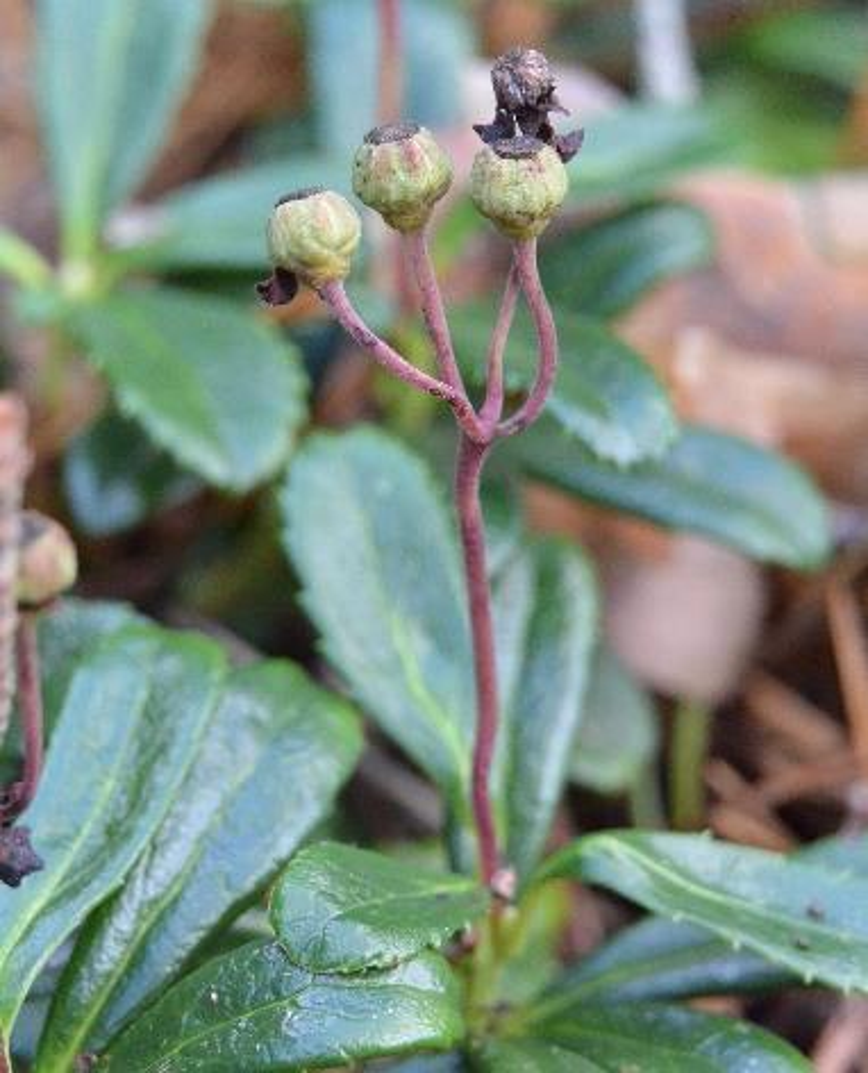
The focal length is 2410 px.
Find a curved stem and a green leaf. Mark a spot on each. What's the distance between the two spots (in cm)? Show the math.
Curved stem: pixel (478, 649), depth: about 16.7 cm
Green leaf: pixel (210, 849), depth: about 16.9 cm
Difference across the image: about 2.4 cm
Depth difference = 16.9 - 16.7 = 0.2 cm
Straight-line distance = sqrt(difference across the image^2 + depth difference^2) = sqrt(2.4^2 + 0.2^2) = 2.4 cm
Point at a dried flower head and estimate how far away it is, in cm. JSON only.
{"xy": [528, 103], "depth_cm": 14.7}
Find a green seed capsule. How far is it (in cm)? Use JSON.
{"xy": [401, 173], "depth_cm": 14.7}
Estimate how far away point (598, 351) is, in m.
0.207
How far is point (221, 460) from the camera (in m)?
0.207
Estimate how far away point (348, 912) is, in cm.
15.2
